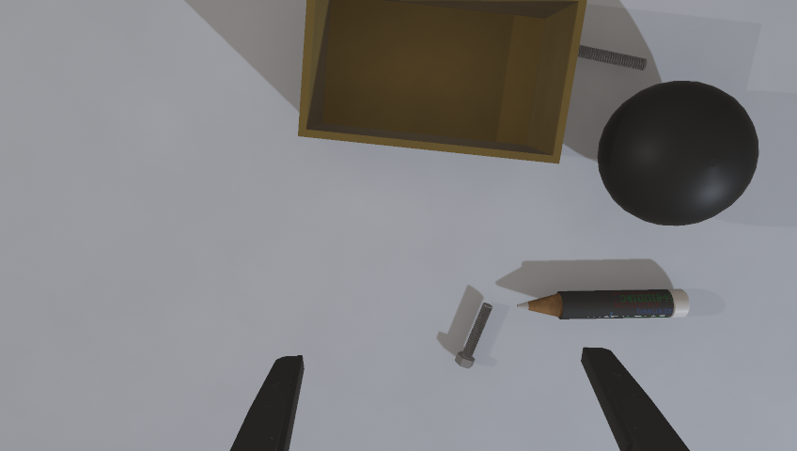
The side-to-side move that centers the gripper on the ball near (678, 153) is 106 millimetres to the right.
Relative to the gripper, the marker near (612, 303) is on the right.
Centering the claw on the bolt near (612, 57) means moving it 98 millimetres to the right and 32 millimetres up.
